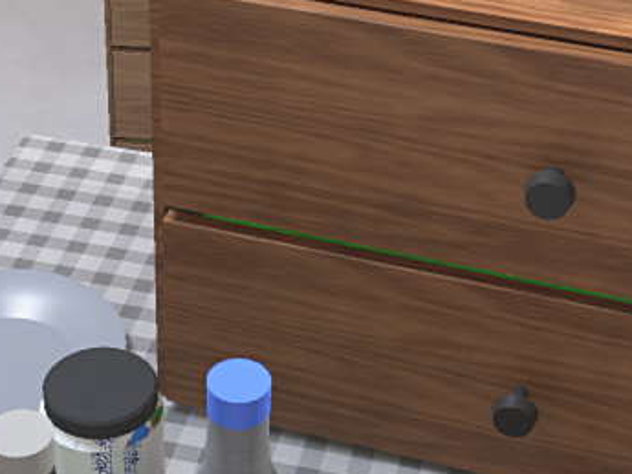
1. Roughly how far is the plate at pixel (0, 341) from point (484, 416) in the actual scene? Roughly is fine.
14 in
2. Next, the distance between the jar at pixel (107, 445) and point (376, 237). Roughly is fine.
8 in
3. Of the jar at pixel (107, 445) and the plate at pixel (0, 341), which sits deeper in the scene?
The plate
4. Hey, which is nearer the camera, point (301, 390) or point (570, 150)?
Point (570, 150)
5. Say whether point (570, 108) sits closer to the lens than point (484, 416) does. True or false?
True
